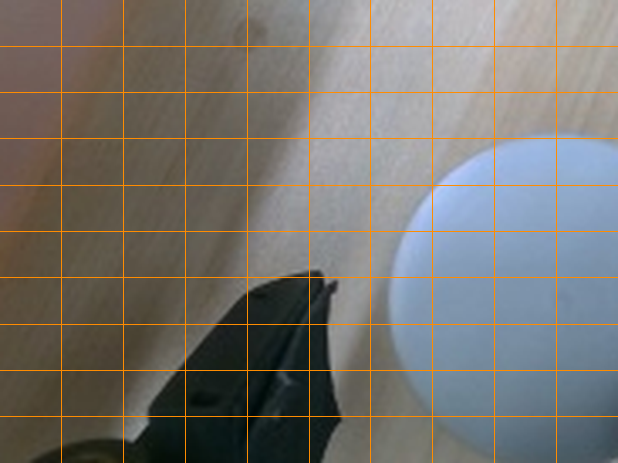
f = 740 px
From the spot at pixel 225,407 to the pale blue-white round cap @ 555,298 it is 4.1 centimeters.
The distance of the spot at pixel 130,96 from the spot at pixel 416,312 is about 8.0 centimeters.
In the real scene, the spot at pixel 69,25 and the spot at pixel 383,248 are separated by 6.4 centimeters, point to point.
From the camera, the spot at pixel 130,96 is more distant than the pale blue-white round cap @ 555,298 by 6.1 centimeters.
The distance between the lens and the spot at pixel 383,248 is 14.0 centimeters.
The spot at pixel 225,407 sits 7.2 centimeters from the camera.
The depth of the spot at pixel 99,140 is 14.6 centimeters.
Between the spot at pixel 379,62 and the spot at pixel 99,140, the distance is 5.3 centimeters.
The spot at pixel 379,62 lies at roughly 14.2 centimeters from the camera.
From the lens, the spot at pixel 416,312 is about 8.9 centimeters away.
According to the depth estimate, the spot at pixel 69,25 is 13.3 centimeters from the camera.
